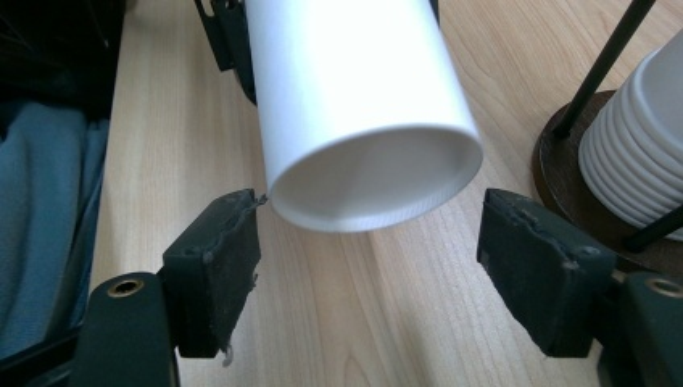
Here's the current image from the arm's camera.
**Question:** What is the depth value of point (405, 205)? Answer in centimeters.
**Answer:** 11.1 centimeters

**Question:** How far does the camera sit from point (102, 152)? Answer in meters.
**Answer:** 0.234 meters

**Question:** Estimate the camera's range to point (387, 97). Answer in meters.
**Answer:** 0.081 meters

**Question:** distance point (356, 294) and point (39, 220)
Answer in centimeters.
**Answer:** 16.3 centimeters

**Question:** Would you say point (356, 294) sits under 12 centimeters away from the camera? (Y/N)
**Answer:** N

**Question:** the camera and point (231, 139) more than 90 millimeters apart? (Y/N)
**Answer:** Y

